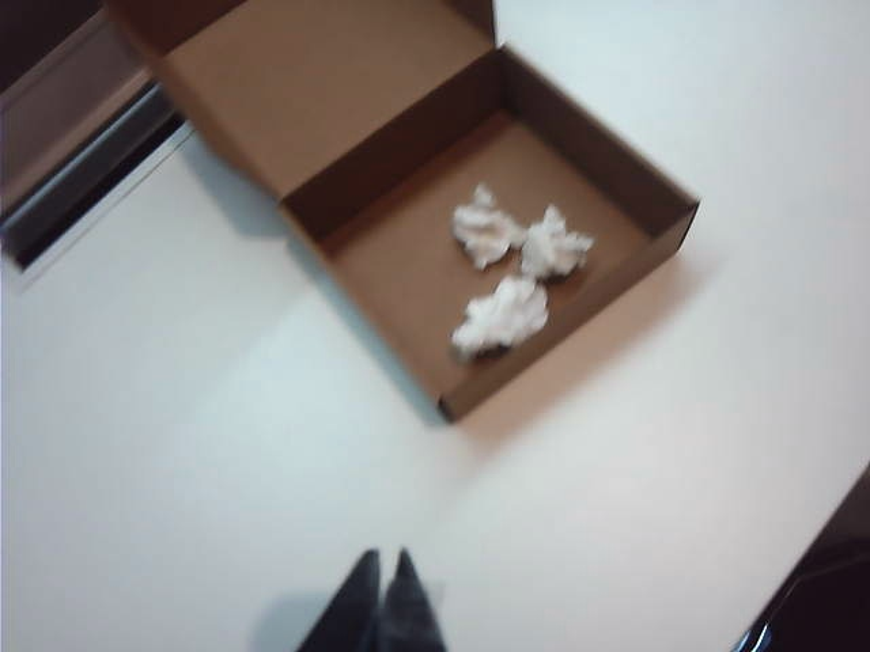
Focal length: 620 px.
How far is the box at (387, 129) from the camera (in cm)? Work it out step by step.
Physical size ~ 19.5 cm
Edge pixels: (287, 217), (492, 39)
Size in pixels = sqrt((492 - 287)**2 + (217 - 39)**2) = 271 px
Depth = focal length * physical size / size in pixels = 620 * 19.5 / 271 = 44.6 cm
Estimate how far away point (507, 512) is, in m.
0.390
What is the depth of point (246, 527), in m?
0.410
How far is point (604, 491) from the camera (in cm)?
38.6
